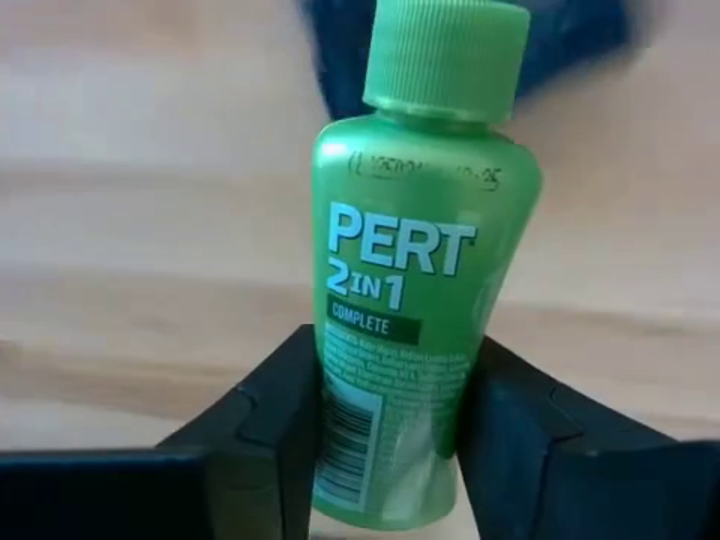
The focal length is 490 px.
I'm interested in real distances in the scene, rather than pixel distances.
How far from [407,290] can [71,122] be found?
19.1 centimetres

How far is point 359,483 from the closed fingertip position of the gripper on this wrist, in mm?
31

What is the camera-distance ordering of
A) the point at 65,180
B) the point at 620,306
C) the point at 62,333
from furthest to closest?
the point at 62,333 > the point at 65,180 > the point at 620,306

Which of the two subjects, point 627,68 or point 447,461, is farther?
point 627,68

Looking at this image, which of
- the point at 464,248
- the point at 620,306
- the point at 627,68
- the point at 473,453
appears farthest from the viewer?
the point at 620,306

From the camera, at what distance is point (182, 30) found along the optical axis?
180 millimetres

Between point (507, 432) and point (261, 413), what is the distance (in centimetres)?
3.9

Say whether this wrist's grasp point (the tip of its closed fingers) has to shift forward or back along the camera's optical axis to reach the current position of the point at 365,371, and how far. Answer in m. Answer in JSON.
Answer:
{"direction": "back", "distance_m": 0.031}

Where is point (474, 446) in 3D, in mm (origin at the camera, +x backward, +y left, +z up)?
(-93, -22, -33)

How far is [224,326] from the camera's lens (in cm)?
21.9

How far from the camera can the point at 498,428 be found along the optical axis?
0.081 m

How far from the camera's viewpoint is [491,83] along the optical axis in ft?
0.219

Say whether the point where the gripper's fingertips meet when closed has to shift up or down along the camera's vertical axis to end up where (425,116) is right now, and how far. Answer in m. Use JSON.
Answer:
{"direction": "up", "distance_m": 0.040}

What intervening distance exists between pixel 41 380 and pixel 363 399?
241mm

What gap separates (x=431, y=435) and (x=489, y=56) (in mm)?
60

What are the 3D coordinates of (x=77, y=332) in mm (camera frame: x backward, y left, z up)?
(-235, 139, -31)

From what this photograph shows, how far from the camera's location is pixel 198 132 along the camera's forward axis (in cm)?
19.1

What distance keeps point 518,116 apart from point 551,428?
13.2cm

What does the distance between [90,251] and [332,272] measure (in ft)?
0.607

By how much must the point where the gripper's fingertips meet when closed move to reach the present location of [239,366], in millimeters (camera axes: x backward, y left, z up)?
(-115, 63, -26)

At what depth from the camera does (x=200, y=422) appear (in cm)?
6.3

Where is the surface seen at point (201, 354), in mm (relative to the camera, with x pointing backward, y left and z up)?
(-226, 74, -40)

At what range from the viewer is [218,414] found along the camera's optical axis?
0.215 feet

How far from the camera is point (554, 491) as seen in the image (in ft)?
0.216

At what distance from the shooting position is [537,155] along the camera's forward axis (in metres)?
0.174

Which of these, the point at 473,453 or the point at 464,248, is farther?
the point at 473,453

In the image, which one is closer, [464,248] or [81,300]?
[464,248]
